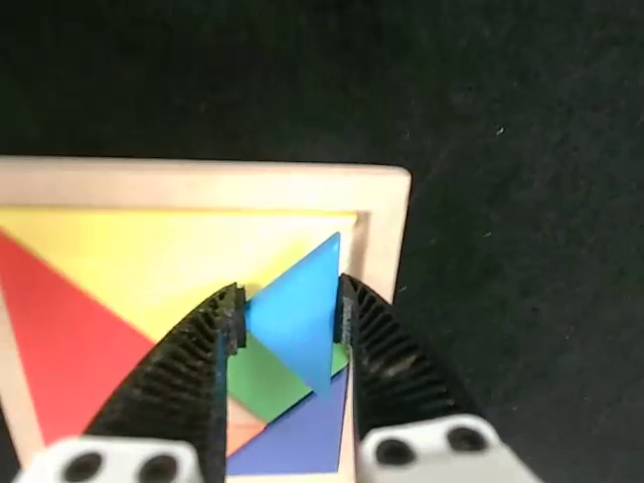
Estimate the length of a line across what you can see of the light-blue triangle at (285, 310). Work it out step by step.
Real span ≈ 2.5 cm
Edges: (247, 307), (334, 314)
Span in the image = √((334 − 247)² + (314 − 307)²) = 87 px
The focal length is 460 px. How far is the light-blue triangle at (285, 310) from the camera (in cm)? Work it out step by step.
Depth = focal length × real span / span in the image = 460 × 2.5 / 87 = 13.2 cm
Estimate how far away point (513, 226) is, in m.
0.15
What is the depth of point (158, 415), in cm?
8.4
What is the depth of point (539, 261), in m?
0.16
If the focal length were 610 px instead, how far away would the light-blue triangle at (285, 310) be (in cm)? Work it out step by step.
Depth = focal length × real span / span in the image = 610 × 2.5 / 87 = 17.5 cm
